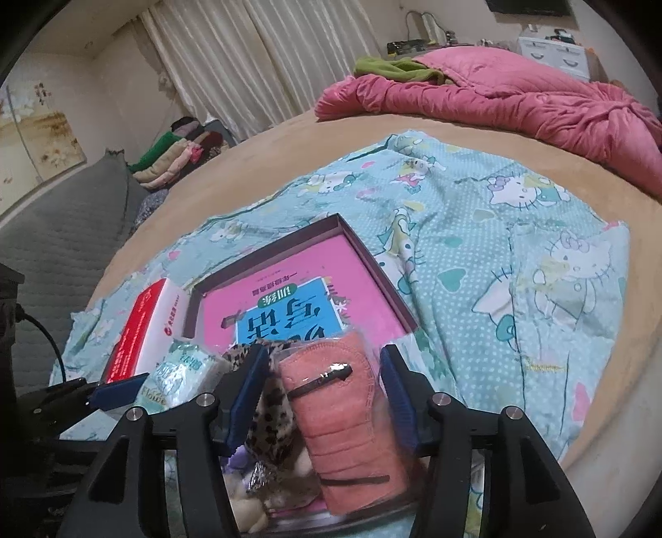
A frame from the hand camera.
- more remote of the point at (476, 384) and the point at (128, 292): the point at (128, 292)
- more remote of the point at (532, 392) and the point at (155, 456): the point at (532, 392)
- more remote of the point at (183, 195) and the point at (477, 134): the point at (183, 195)
- the point at (252, 483) z-depth: 110 mm
- the point at (252, 483)–the point at (532, 392) distance: 192 mm
